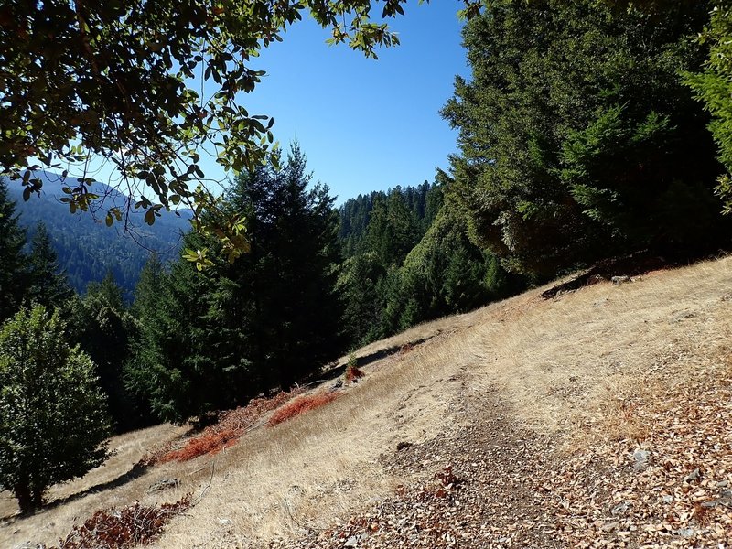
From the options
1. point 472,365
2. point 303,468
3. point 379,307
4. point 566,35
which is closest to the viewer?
point 303,468

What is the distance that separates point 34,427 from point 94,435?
6.12 ft

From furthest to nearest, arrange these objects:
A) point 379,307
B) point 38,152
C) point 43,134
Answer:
point 379,307, point 43,134, point 38,152

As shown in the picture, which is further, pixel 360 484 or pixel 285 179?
pixel 285 179

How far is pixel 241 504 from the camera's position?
6918 millimetres

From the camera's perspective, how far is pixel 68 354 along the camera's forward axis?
48.3 feet

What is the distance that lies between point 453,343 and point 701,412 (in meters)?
8.96

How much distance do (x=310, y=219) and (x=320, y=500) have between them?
50.8 ft

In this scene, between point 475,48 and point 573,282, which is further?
point 475,48

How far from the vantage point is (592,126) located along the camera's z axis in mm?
14156

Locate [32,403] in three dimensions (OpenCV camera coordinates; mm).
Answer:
(-10928, 4242, 13523)

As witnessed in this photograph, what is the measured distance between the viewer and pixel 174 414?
64.2 feet

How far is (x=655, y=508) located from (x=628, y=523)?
32 cm

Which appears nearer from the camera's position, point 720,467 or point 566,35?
point 720,467

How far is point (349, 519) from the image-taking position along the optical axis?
5352 mm

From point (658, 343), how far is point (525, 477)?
4.42 m

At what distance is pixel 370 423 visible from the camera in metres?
9.18

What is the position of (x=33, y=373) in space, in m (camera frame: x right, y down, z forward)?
(-11.12, 3.32, 13.80)

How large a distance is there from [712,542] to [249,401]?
18.5 m

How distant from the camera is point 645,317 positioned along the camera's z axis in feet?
31.6

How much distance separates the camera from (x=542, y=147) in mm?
16531

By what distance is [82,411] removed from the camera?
47.3ft

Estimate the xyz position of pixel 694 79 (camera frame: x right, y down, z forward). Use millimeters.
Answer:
(8051, -4781, 10102)
